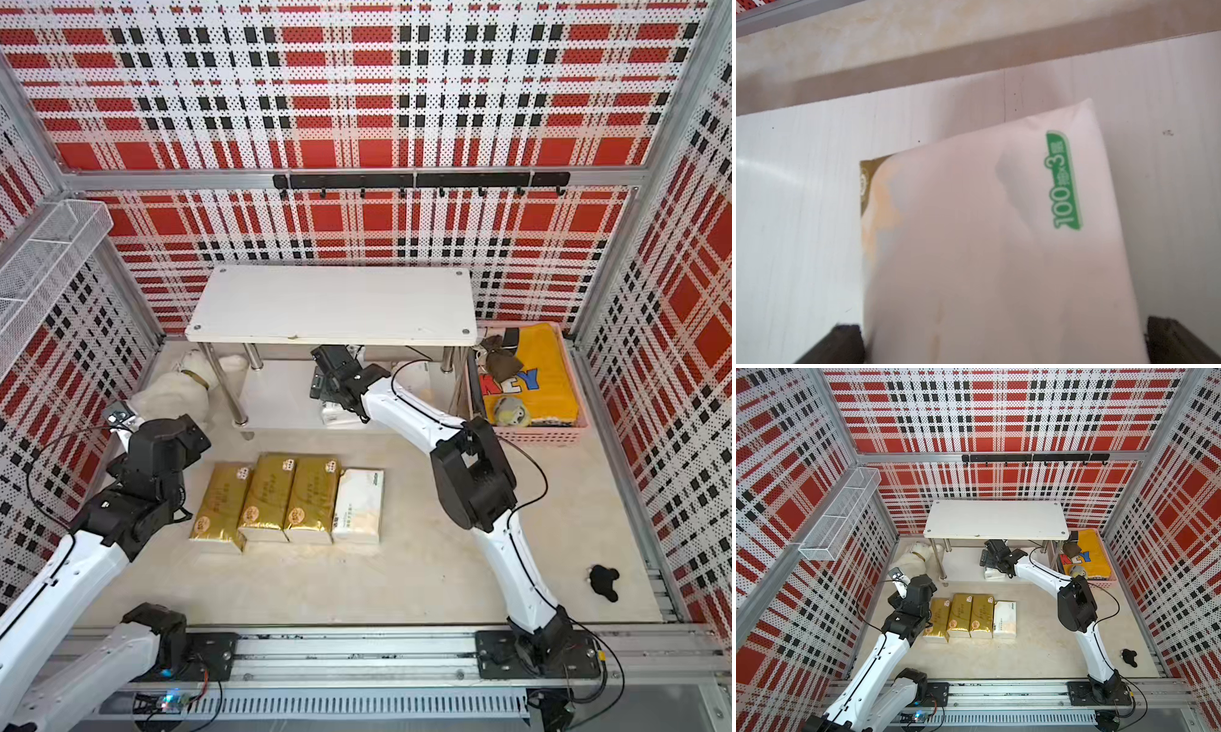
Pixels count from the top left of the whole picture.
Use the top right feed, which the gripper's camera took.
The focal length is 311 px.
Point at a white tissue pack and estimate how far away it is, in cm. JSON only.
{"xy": [988, 258], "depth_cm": 8.7}
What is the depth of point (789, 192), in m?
0.191
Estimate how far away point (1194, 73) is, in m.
0.138
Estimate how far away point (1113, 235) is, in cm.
8.0
